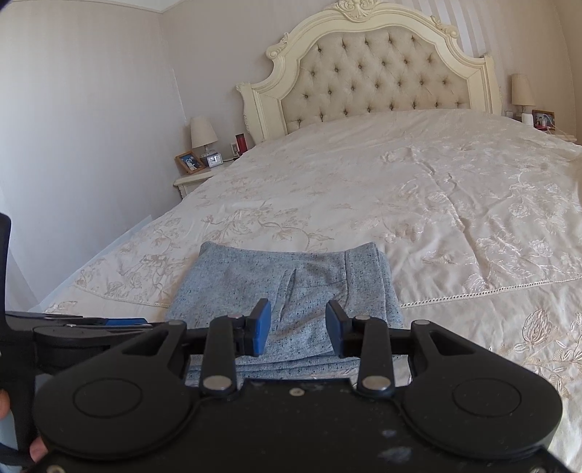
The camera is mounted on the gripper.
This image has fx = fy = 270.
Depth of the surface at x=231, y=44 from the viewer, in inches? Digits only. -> 64.7
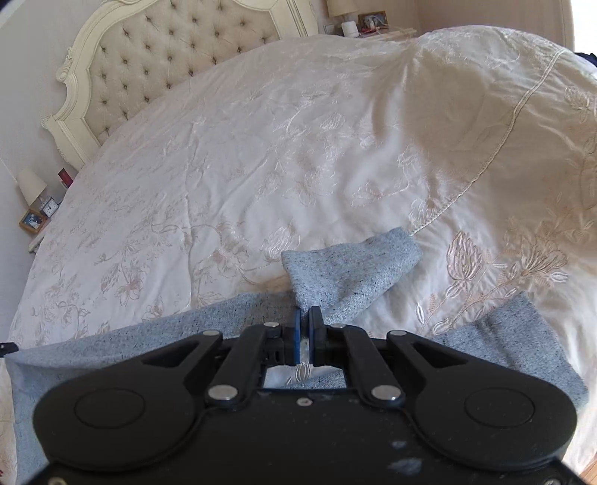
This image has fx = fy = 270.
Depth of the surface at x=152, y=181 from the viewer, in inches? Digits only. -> 25.3
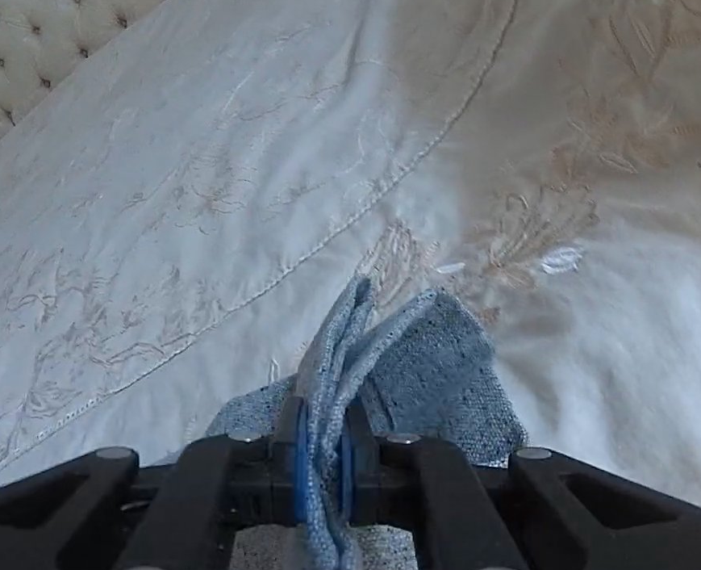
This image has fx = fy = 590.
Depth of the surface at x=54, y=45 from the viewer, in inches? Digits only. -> 65.7
